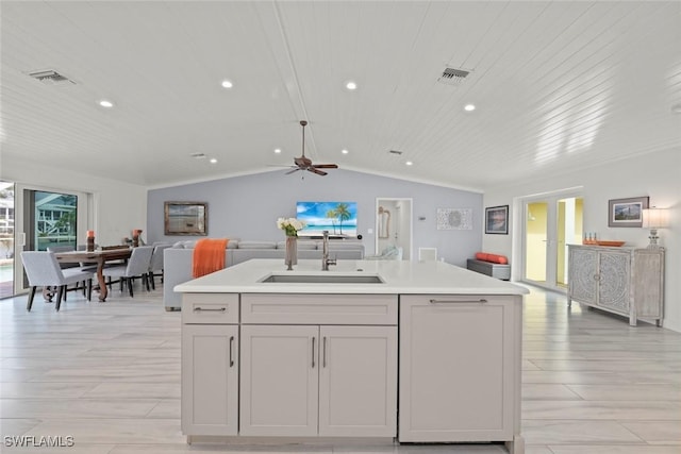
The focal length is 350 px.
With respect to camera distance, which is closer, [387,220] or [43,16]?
[43,16]

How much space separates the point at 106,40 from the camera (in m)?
2.95

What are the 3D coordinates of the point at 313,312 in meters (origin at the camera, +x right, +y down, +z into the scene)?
(-0.14, 0.45, 1.84)

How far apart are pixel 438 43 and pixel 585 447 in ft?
9.48

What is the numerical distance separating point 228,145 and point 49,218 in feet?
11.2

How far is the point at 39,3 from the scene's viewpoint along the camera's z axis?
2.46m

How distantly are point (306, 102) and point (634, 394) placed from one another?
4447 millimetres

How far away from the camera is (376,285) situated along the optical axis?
1869 millimetres

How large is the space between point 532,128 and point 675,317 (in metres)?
2.75

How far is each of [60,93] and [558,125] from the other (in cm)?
556

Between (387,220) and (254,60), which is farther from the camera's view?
(387,220)

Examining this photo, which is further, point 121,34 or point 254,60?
point 254,60

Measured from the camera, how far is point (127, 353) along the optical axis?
127 inches

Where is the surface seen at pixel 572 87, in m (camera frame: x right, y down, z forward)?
(2.11, -1.26, 3.19)

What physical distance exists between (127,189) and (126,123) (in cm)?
414

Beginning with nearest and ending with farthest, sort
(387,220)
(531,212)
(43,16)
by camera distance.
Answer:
(43,16)
(531,212)
(387,220)

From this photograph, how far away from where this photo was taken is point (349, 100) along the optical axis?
4.45 meters

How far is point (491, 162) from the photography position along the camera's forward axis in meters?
6.23

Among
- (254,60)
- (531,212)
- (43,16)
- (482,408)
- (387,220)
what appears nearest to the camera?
(482,408)

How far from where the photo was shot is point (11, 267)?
18.4 feet

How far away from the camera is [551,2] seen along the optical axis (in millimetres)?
2221

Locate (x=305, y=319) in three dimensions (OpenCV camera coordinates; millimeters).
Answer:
(-181, 485, 1845)

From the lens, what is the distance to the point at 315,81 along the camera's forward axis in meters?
3.97
